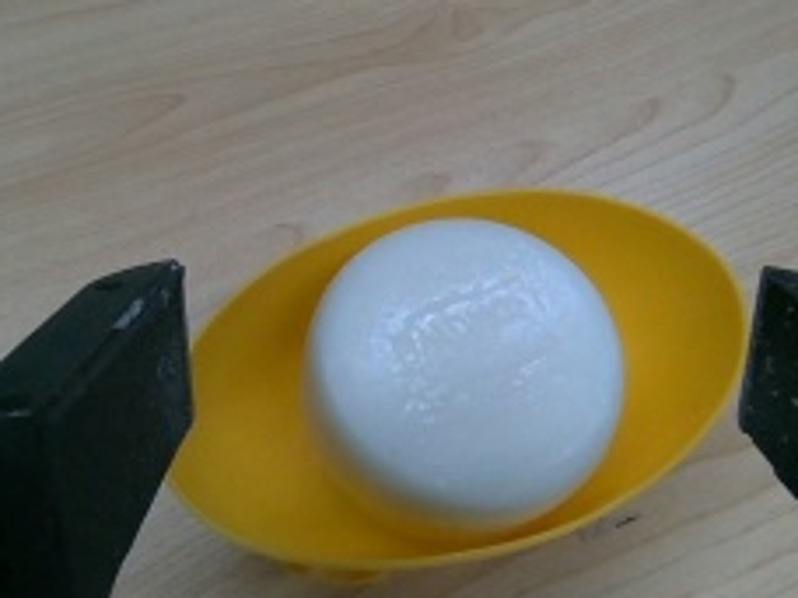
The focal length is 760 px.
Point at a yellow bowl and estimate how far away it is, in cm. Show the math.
Location: (250, 477)
Endpoints: (409, 206), (495, 552)
Size in pixels = sqrt((495 - 409)**2 + (552 - 206)**2) = 357 px
Real size ~ 7.5 cm
Distance = focal length * real size / size in pixels = 760 * 7.5 / 357 = 16.0 cm
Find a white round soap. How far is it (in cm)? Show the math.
Location: (467, 354)
Endpoints: (309, 375), (621, 375)
Size in pixels = 621 - 309 = 312 px
Real size ~ 6.1 cm
Distance = focal length * real size / size in pixels = 760 * 6.1 / 312 = 14.9 cm
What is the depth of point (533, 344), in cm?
14.9
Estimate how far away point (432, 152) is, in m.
0.248
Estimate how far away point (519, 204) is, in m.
0.178
